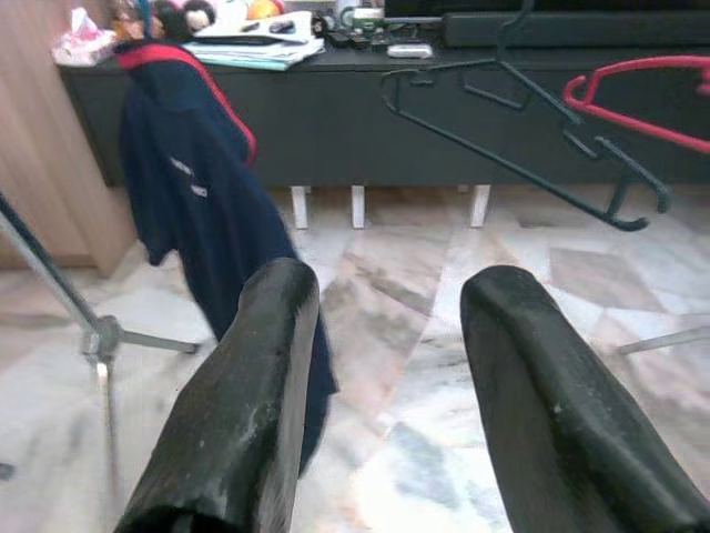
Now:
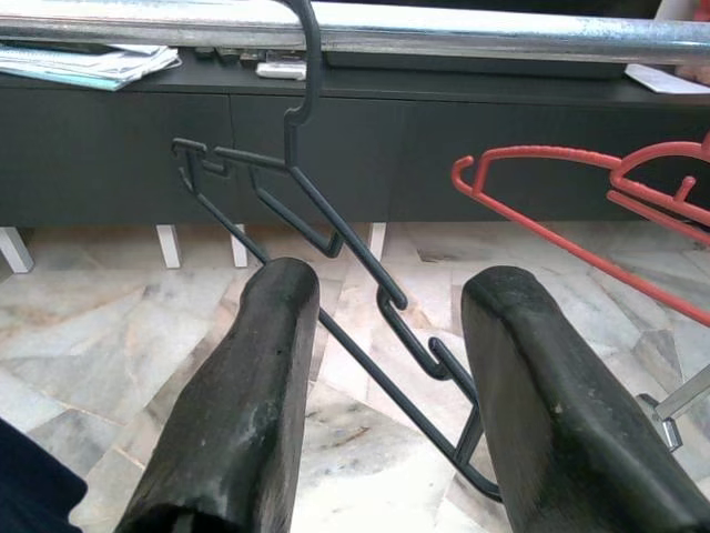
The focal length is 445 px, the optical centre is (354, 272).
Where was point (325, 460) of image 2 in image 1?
[443, 375]
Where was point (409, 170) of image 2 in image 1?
[515, 136]
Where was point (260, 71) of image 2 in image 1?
[390, 52]
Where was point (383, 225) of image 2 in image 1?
[486, 191]
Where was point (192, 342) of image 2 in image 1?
[323, 284]
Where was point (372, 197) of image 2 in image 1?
[480, 161]
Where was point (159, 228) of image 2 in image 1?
[294, 196]
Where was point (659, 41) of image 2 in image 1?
out of view
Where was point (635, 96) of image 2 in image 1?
out of view
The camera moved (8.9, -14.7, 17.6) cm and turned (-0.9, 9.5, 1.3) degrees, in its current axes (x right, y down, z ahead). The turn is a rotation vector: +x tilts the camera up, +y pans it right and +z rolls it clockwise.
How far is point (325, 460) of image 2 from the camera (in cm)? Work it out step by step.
Same point in image 1: (443, 375)
Lens distortion: small
With the camera's turn undone = (443, 375) rotated by (0.9, -9.5, -1.3) degrees = (370, 365)
Shift in y = 365 - 460 = -95 px
Pixels from centre = 365 - 272 = 93 px
Depth = (focal length * move down - pixels from centre * move ahead) / shift = (445 * (-14.7) - 93 * 17.6) / (-95) = (-6541.5 - 1636.8) / (-95) = -8178.3 / (-95) = 86.1 cm
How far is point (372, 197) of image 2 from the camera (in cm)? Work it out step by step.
Same point in image 1: (480, 161)
Lens distortion: small
With the camera's turn undone = (480, 161) rotated by (0.9, -9.5, -1.3) degrees = (401, 155)
Shift in y = 155 - 197 = -42 px
Pixels from centre = 155 - 272 = -117 px
Depth = (focal length * move down - pixels from centre * move ahead) / shift = (445 * (-14.7) - (-117) * 17.6) / (-42) = (-6541.5 - (-2059.2)) / (-42) = -4482.3 / (-42) = 106.7 cm
